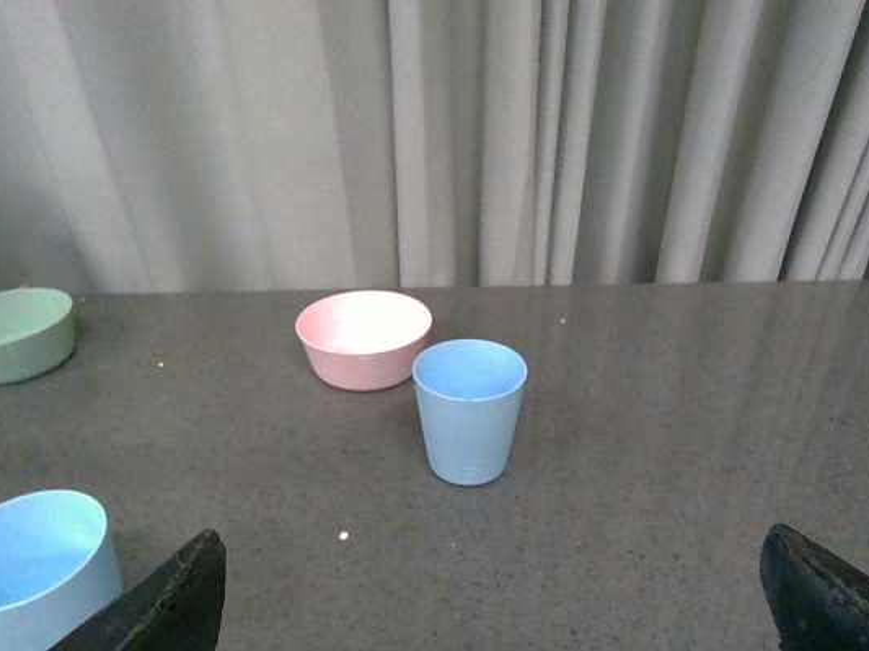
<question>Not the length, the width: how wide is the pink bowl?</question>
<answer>roughly 0.112m</answer>
